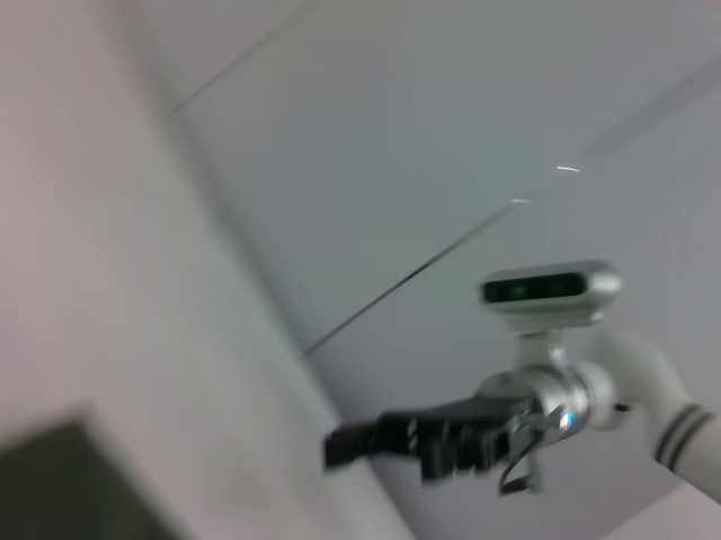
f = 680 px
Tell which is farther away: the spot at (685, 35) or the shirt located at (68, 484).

the spot at (685, 35)

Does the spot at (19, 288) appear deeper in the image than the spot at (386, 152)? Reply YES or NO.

NO

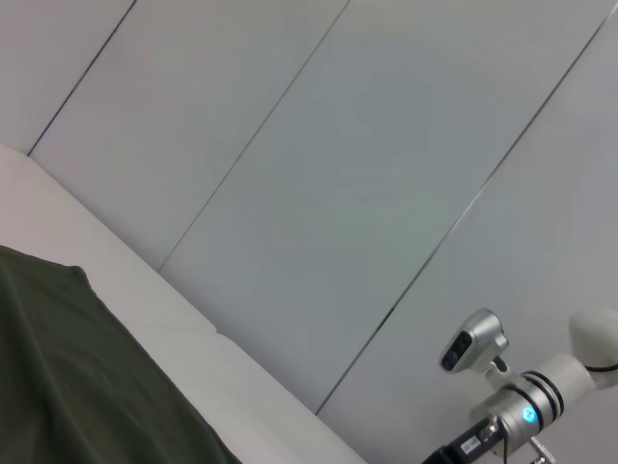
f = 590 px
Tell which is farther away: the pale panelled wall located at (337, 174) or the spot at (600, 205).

the pale panelled wall located at (337, 174)

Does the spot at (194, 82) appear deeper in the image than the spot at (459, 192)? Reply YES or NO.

YES

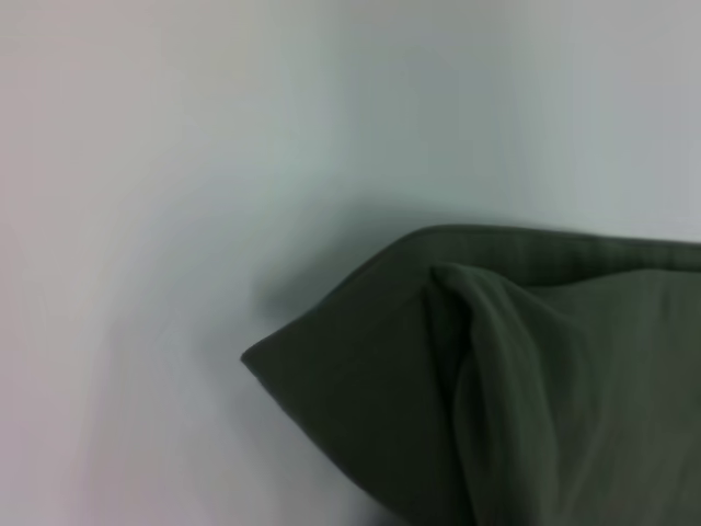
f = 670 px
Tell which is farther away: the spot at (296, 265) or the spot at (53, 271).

the spot at (296, 265)

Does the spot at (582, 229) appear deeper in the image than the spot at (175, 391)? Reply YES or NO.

YES

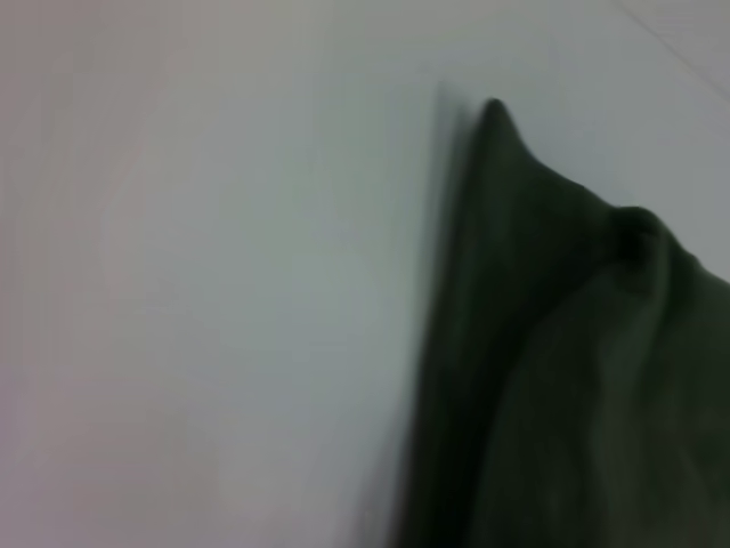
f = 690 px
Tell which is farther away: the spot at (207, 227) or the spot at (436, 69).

the spot at (436, 69)

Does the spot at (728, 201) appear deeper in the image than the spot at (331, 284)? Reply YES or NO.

YES

